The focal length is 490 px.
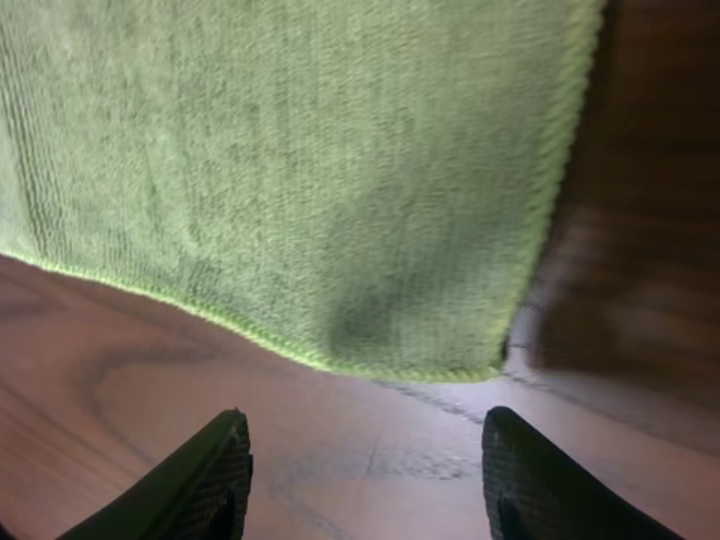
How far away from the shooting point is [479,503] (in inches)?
4.96

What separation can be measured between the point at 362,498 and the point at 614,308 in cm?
9.4

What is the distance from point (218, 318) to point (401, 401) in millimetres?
56

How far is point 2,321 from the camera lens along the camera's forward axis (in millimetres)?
217

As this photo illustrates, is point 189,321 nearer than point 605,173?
No

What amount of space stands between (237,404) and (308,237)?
7.0 centimetres

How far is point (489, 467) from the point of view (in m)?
0.093

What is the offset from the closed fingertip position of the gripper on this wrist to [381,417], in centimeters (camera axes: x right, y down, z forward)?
(0.6, 0.5, 3.6)

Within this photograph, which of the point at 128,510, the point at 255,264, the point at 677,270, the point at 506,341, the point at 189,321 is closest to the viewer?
the point at 128,510

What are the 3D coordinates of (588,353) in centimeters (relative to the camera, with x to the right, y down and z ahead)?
(4.7, 1.7, 9.9)

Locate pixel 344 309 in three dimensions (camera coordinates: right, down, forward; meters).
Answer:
(-0.004, 0.010, 0.119)

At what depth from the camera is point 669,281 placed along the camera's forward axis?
87 mm

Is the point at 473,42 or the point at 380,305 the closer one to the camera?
the point at 473,42

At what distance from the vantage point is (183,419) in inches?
6.92

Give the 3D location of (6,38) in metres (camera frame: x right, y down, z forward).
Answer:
(-0.109, -0.072, 0.148)

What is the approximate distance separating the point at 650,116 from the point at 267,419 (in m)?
0.129

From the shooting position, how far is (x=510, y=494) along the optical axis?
0.261ft

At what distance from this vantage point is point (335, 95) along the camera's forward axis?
104 mm

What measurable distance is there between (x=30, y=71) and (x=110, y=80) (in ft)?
0.118

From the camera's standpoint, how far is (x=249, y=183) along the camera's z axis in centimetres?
12.4

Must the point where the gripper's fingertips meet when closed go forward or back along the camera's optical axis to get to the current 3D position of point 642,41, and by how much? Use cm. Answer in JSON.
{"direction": "back", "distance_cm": 1.8}

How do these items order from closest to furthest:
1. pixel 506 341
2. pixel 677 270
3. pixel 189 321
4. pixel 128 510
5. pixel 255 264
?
pixel 128 510, pixel 677 270, pixel 506 341, pixel 255 264, pixel 189 321

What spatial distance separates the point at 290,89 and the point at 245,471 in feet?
0.266

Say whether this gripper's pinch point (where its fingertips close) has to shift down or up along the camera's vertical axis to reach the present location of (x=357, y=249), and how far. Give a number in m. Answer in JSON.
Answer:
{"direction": "up", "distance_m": 0.039}

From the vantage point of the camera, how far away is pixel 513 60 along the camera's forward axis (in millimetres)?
86

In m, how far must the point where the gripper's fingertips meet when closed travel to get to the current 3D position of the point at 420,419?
0.034

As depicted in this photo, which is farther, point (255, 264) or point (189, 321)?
point (189, 321)
